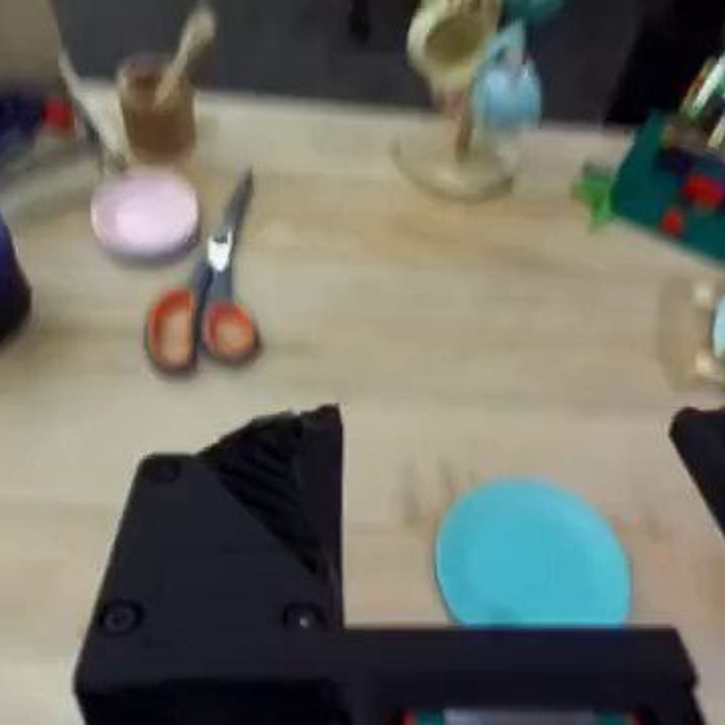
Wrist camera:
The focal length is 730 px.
Query: In the real world, how wide is the small pink lid located at [143, 210] in centimeters? Answer in JSON.
Result: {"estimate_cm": 8.0}
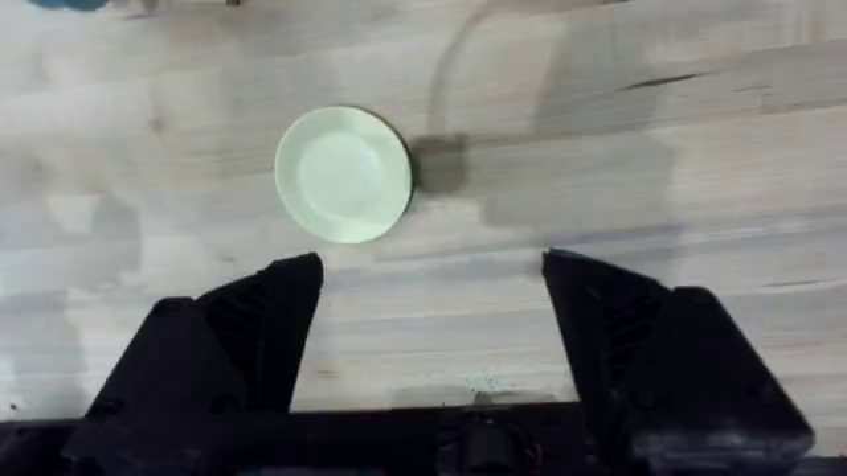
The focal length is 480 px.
Query: In the real world, how wide is the plate located at [342, 171] in centimeters? Answer in JSON.
Result: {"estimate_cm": 11.5}
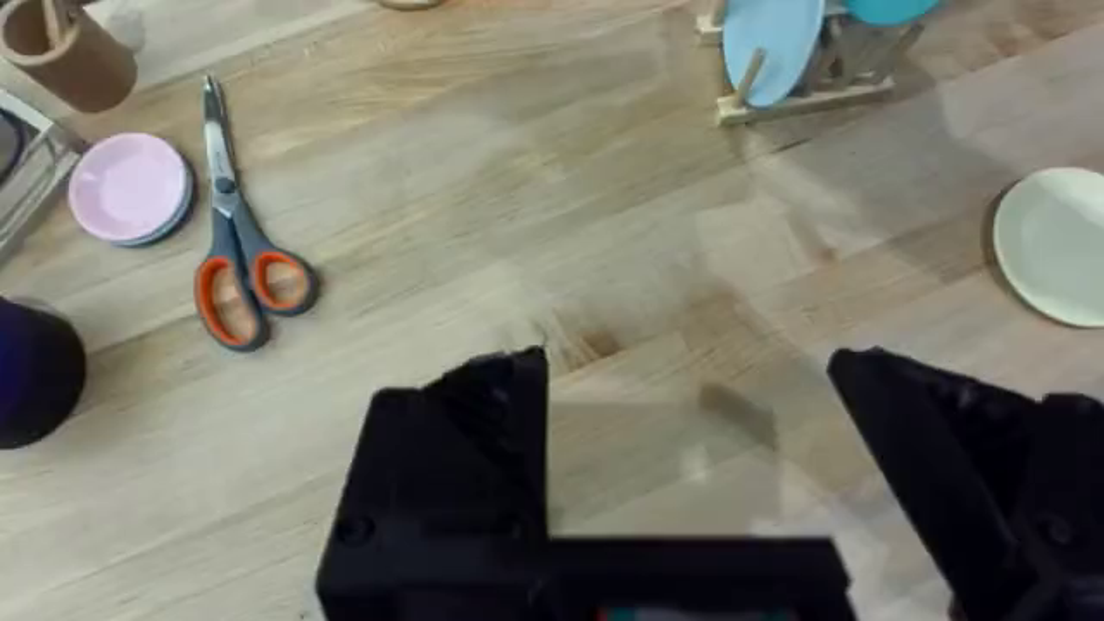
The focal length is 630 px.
Query: In the real world, how wide is the pink lid located at [128, 181] in centimeters? Answer in JSON.
Result: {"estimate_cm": 8.3}
